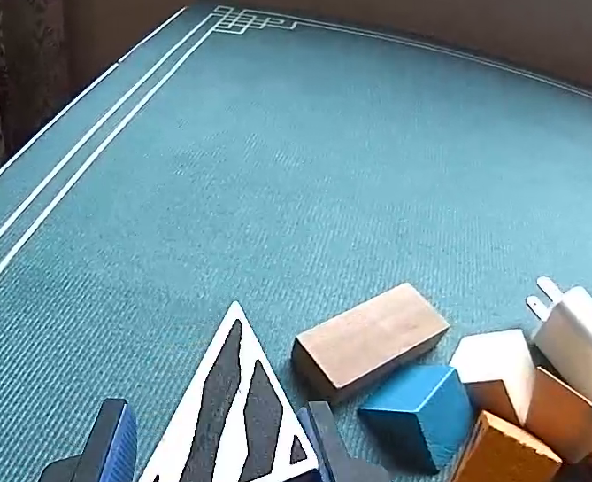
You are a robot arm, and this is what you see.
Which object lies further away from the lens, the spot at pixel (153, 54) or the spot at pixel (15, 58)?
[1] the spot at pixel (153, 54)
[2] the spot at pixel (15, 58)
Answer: 2
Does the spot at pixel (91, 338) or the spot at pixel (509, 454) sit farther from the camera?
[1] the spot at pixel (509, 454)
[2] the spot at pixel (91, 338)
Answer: 2
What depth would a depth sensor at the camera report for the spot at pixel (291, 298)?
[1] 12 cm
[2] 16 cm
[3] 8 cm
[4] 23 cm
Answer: 4
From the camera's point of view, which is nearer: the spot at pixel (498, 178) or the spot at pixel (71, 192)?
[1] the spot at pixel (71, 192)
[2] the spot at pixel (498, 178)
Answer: 1
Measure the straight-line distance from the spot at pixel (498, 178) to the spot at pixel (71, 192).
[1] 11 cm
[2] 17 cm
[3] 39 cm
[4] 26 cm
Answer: 4
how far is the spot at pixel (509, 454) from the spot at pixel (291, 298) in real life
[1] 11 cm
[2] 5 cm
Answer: 1
